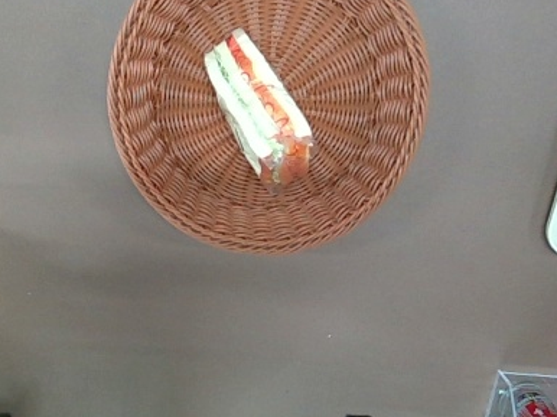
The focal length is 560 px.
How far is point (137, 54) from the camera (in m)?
0.51
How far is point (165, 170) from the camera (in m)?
0.56
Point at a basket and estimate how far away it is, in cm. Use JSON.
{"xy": [179, 178], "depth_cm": 57.1}
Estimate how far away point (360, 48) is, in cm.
53.6
